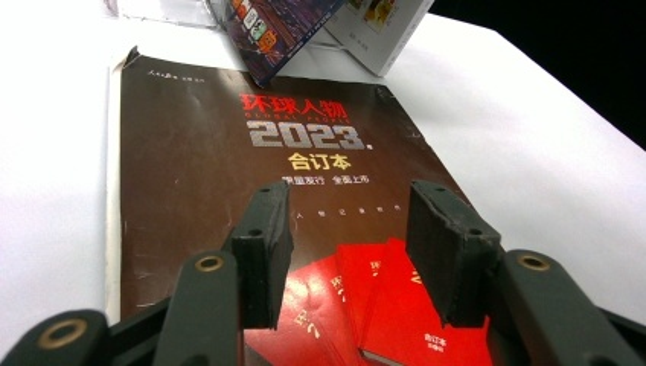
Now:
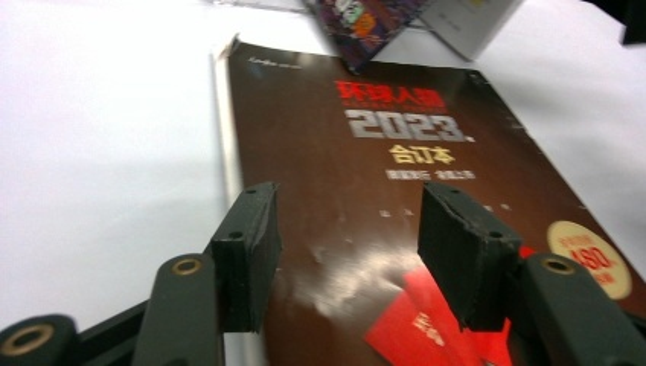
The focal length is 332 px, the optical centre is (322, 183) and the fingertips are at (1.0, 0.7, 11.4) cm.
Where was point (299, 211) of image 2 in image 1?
[184, 216]
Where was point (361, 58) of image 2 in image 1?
[265, 72]
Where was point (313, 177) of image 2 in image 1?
[204, 184]
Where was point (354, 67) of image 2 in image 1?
[258, 81]
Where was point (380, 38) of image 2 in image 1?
[280, 54]
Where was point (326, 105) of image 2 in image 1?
[226, 117]
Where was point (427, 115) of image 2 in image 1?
[329, 125]
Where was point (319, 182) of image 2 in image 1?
[210, 189]
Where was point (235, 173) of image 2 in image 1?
[115, 182]
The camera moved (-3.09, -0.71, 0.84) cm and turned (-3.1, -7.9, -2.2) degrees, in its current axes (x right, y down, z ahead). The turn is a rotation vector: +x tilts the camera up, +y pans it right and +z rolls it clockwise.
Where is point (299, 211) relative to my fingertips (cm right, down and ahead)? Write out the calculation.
Match in image 1: (184, 216)
Lens distortion: small
Without the rotation = (184, 216) rotated by (3.1, 7.9, 2.2) degrees = (235, 193)
Parallax in x = 235 - 299 = -64 px
Pixels from centre = 235 - 322 = -87 px
Depth = (focal length * move right - pixels from centre * move ahead) / parallax = (332 * (-3.09) - (-87) * 0.84) / (-64) = (-1025.88 - (-73.08)) / (-64) = -952.8 / (-64) = 14.9 cm
Right of the camera = (x - centre x) * depth / focal length = (299 - 322) * 14.9 / 332 = -1.0 cm
Down from the camera = (y - centre y) * depth / focal length = (211 - 183) * 14.9 / 332 = 1.3 cm
From the fingertips = (right, down, depth) - fingertips = (-1.0, 1.3, 14.9) - (1.0, 0.7, 11.4) = (-2.0, 0.6, 3.5) cm
Between the fingers? no
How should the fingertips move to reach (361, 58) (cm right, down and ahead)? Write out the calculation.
Match in image 1: (265, 72)
Lens distortion: small
Without the rotation = (265, 72) rotated by (3.1, 7.9, 2.2) degrees = (315, 52)
Parallax in x = 315 - 361 = -46 px
Pixels from centre = 315 - 322 = -7 px
Depth = (focal length * move right - pixels from centre * move ahead) / parallax = (332 * (-3.09) - (-7) * 0.84) / (-46) = (-1025.88 - (-5.88)) / (-46) = -1020 / (-46) = 22.2 cm
Right of the camera = (x - centre x) * depth / focal length = (361 - 322) * 22.2 / 332 = 2.6 cm
Down from the camera = (y - centre y) * depth / focal length = (58 - 183) * 22.2 / 332 = -8.4 cm
From the fingertips = (right, down, depth) - fingertips = (2.6, -8.4, 22.2) - (1.0, 0.7, 11.4) = (1.6, -9.1, 10.8) cm
Between the fingers? no
